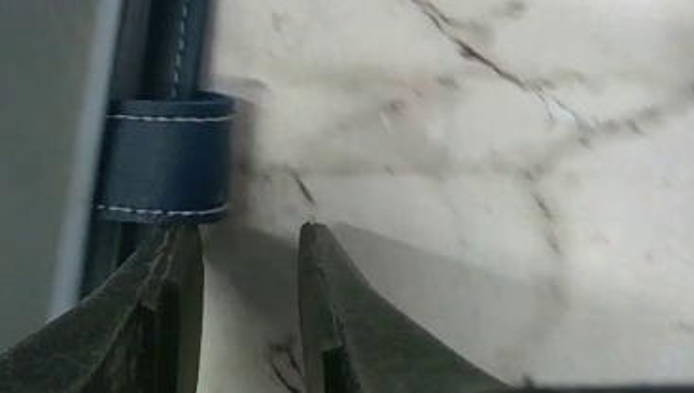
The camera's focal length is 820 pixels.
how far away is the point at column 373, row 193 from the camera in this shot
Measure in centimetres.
I'd say 14.9 centimetres.
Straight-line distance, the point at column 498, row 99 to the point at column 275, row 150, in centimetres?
Approximately 4.1 centimetres.
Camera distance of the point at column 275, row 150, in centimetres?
It's 15.0 centimetres away.
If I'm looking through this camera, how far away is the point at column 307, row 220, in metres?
Looks like 0.152 metres.
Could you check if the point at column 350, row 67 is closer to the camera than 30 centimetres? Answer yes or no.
yes
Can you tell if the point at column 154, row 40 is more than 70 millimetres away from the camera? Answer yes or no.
yes
